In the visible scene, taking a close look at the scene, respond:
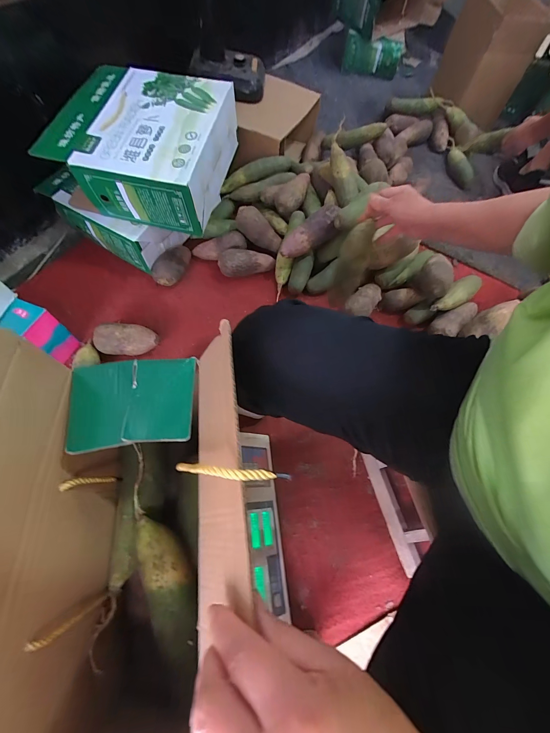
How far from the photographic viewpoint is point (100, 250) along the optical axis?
0.876 meters

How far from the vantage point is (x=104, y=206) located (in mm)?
708

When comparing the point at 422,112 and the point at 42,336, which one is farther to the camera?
the point at 422,112

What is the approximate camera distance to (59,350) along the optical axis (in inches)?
28.14

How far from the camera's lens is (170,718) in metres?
0.328

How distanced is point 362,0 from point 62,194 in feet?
5.325

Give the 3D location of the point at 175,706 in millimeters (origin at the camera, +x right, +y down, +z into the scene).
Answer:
(-116, 400, 341)

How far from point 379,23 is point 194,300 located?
1.637m

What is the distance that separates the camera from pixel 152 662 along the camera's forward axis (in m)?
0.382

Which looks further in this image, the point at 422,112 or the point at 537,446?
the point at 422,112

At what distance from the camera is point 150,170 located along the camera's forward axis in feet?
1.998

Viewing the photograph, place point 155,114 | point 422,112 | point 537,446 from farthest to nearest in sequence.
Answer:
point 422,112 > point 155,114 > point 537,446

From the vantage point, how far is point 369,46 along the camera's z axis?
142.9 centimetres

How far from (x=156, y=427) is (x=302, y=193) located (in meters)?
0.864

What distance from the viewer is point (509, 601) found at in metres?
0.370

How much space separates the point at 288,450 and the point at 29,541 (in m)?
0.447

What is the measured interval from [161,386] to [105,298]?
62.4 cm

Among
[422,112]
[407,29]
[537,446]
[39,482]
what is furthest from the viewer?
[407,29]

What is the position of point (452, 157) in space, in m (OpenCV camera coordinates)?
(0.726, -0.854, 1.187)

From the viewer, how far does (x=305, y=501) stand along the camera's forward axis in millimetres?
597

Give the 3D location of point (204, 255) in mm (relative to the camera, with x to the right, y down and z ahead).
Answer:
(-215, -338, 882)

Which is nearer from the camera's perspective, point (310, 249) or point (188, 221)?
point (188, 221)

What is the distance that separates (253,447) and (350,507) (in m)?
0.239
